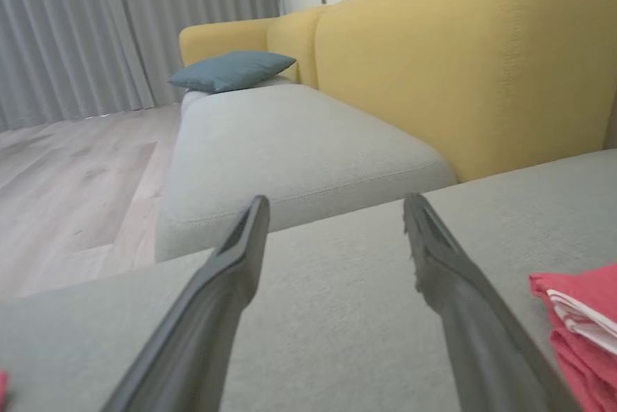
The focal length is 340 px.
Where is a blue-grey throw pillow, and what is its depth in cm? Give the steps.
Position in the image: (230, 68)
Edges: (167, 81), (295, 62)
Size in the image = √((295 − 167)² + (81 − 62)²) = 129 px
True size ≈ 65.3 cm
Distance = focal length × true size / size in the image = 340 × 65.3 / 129 = 172.1 cm
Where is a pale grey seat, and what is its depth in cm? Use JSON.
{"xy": [291, 145], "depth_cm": 69.6}
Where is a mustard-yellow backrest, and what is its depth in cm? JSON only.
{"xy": [471, 54], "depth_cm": 61.9}
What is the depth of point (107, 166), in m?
1.83
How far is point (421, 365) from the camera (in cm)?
22.0
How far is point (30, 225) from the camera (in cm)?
127.4
